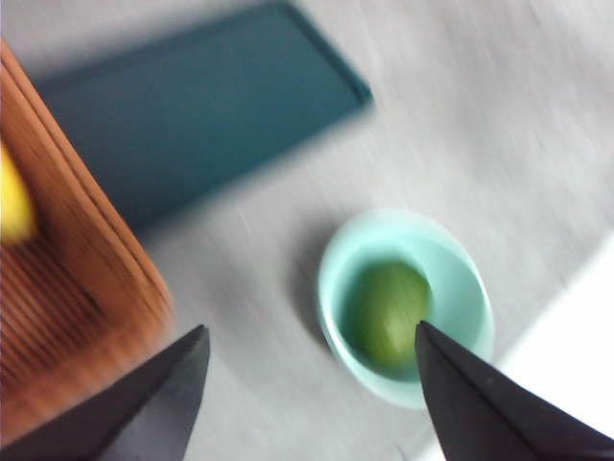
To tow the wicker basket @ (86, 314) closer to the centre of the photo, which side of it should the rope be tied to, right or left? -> Right
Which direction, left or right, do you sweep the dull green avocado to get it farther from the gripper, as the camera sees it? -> Right
